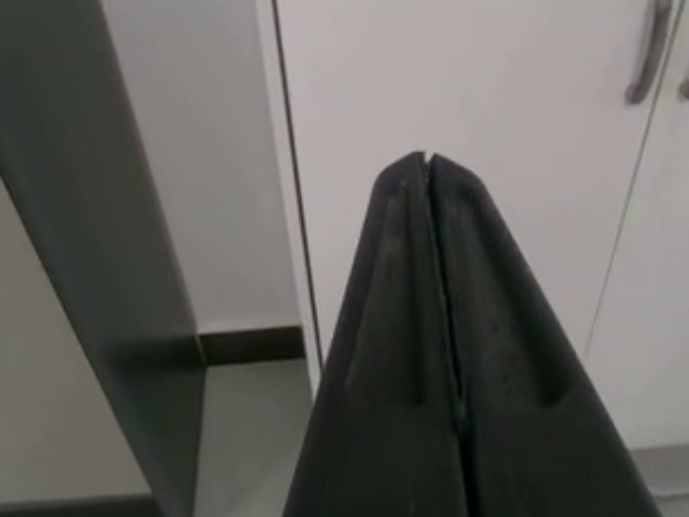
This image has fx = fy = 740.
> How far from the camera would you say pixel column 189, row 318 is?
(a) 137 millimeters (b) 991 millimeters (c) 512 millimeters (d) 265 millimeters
(b)
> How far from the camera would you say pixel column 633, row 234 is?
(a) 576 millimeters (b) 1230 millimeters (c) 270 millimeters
(a)
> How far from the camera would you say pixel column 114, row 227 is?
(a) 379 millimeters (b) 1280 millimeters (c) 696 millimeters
(c)
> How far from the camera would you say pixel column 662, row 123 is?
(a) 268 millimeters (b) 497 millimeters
(b)
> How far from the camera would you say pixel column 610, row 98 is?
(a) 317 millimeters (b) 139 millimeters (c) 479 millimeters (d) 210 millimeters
(c)
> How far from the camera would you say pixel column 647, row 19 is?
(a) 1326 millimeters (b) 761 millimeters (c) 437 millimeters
(c)
